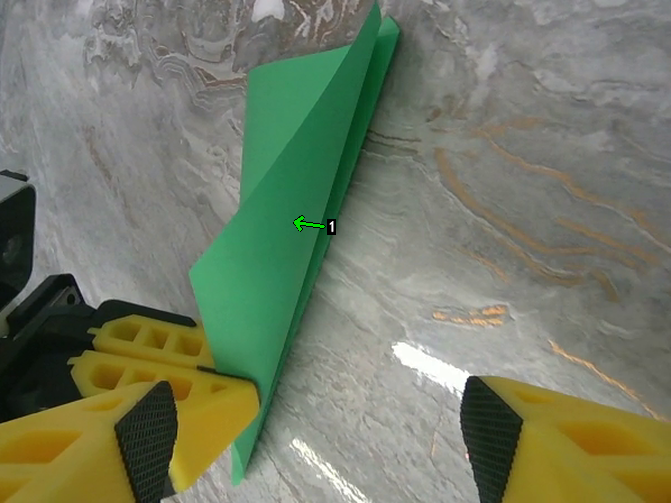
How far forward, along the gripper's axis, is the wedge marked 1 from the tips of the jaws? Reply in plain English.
That'd be 2.2 inches.

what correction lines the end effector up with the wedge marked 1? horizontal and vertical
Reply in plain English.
Needs 0.3 inches to the left and 0.7 inches up to point at the wedge marked 1.

